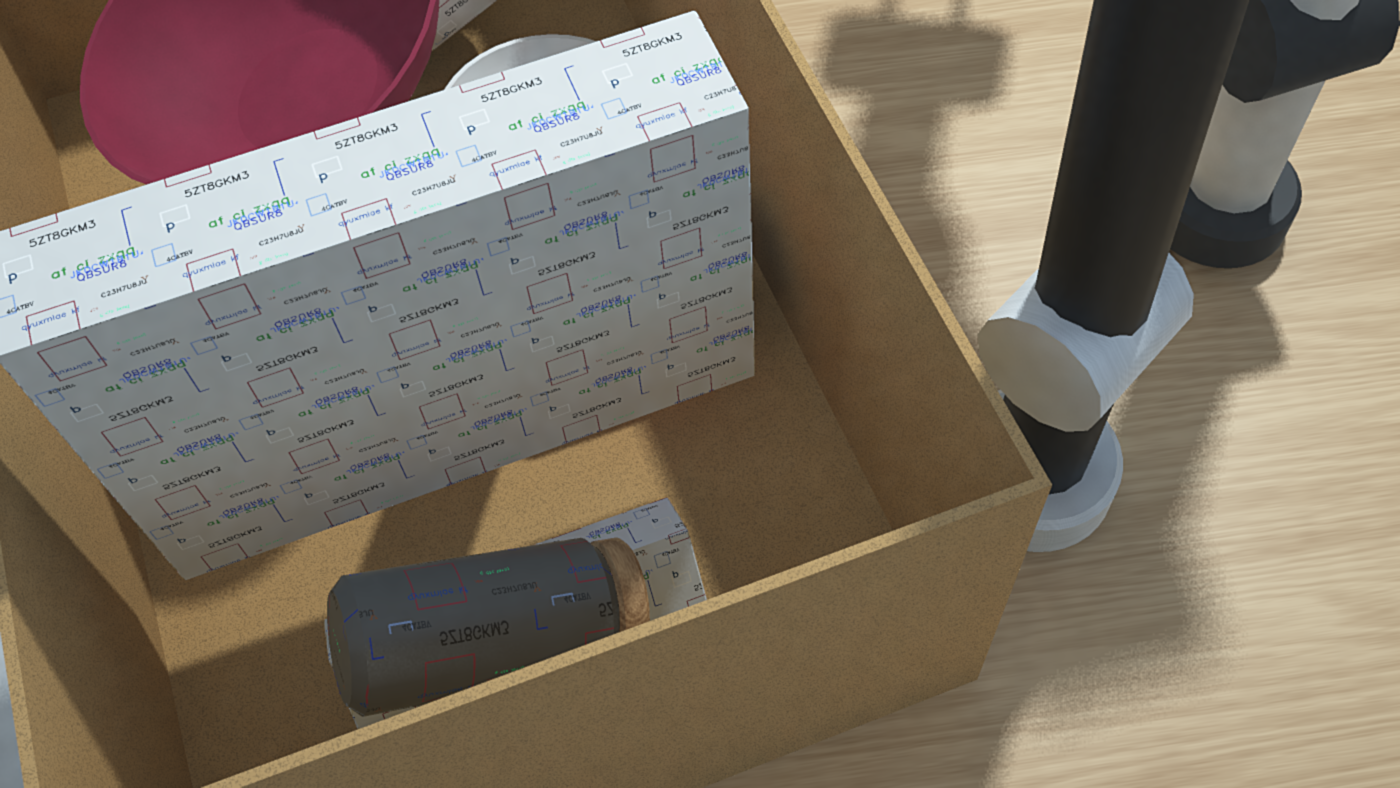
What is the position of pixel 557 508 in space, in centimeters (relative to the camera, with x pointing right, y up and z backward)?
(-8.0, -6.4, -83.3)

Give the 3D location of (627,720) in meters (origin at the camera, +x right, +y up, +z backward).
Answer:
(-0.031, -0.138, -0.630)

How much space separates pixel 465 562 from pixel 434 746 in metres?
0.127

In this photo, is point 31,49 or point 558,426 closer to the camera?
point 558,426

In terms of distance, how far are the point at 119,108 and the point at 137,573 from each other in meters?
0.244

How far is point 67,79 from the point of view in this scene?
994 mm

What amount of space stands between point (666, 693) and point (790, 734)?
0.443ft

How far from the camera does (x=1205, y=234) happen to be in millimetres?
885

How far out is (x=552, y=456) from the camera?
2.789 ft

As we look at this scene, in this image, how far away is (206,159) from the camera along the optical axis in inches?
30.37

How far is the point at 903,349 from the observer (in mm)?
697

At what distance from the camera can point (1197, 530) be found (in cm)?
82.0

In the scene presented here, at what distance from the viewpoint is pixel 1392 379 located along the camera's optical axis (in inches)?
34.12

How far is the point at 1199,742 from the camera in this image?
2.491 feet

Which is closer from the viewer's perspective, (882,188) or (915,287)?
(915,287)

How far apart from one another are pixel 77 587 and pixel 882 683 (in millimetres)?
377

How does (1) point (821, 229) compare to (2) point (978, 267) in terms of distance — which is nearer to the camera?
(1) point (821, 229)
